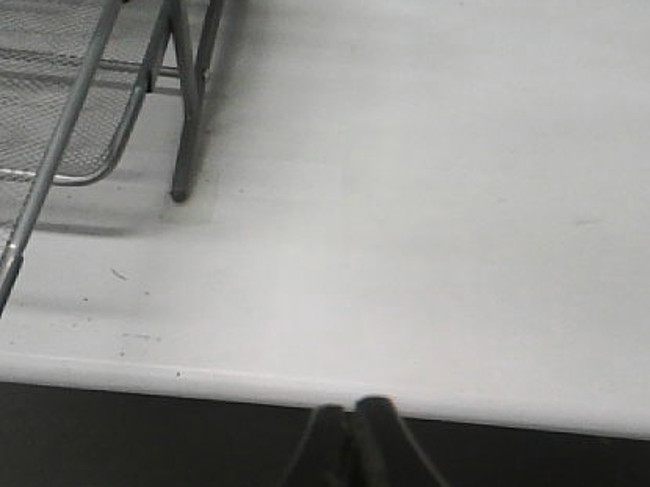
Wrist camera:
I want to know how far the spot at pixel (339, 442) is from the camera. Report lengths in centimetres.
9.8
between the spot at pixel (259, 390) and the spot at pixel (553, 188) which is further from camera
spot at pixel (553, 188)
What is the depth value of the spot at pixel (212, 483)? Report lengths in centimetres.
105.1
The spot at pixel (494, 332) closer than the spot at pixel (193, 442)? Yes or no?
yes
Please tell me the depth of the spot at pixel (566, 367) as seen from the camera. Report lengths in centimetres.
40.5
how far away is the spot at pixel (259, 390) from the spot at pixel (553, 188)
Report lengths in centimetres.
21.8
